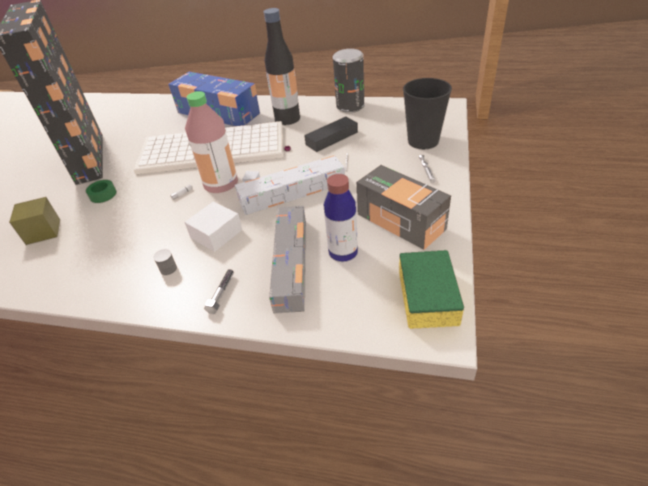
> Next: the surface at (429, 112) or the sponge at (430, 290), which is closer to the camera?
the sponge at (430, 290)
> how far is it the box at (219, 96) to the sponge at (430, 290)
Give it in millimeters.
672mm
> What's the depth to the box at (219, 96), in millimeters?
1014mm
> Which is further off, the surface at (144, 421) or the surface at (411, 241)?
the surface at (144, 421)
> How far back from the lens is the surface at (319, 141), in millimeters?
930mm
